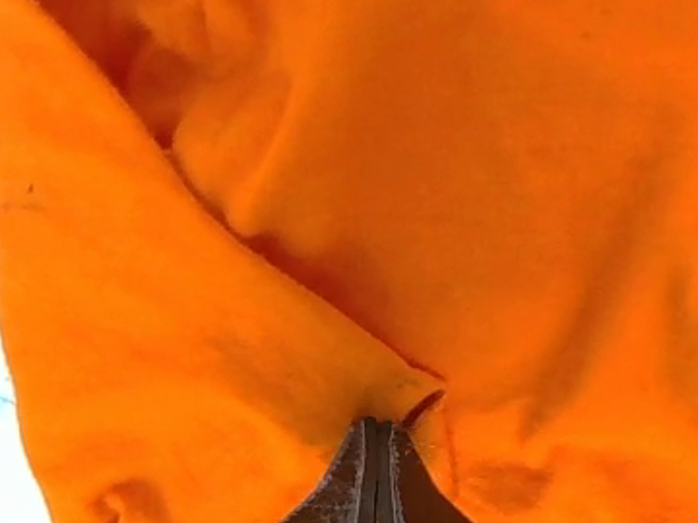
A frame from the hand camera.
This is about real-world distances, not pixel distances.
line length pixel (666, 326) to pixel (396, 188): 5.1 centimetres
pixel (396, 188) range from camera: 12.9 centimetres
lens-to-pixel (382, 386) distance: 13.8 centimetres
